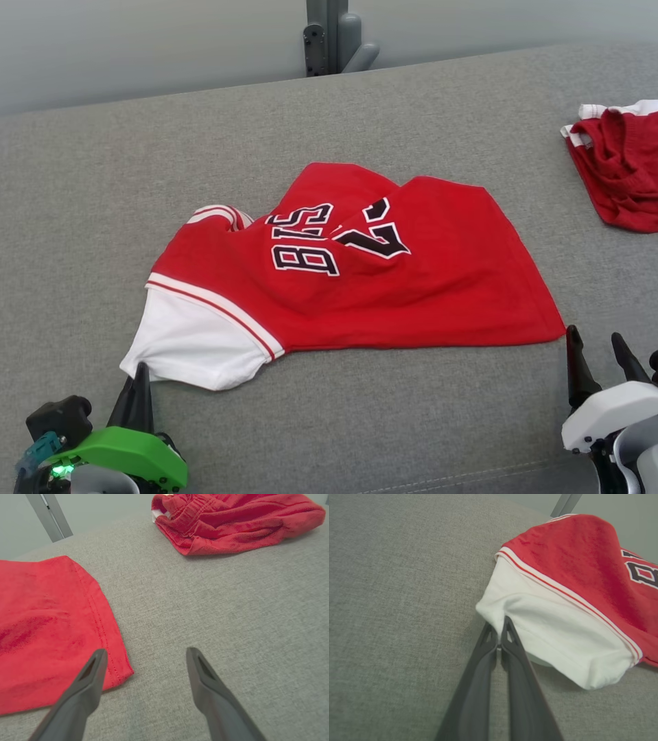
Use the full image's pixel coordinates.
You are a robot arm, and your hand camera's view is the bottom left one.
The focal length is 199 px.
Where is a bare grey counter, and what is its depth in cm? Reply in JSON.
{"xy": [283, 634], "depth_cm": 14.0}
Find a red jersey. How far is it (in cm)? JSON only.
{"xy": [3, 627], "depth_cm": 15.9}
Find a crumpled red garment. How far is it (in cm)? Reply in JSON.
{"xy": [235, 518], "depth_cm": 20.1}
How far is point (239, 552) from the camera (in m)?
0.202
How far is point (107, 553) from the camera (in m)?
0.258
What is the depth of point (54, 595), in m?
0.195
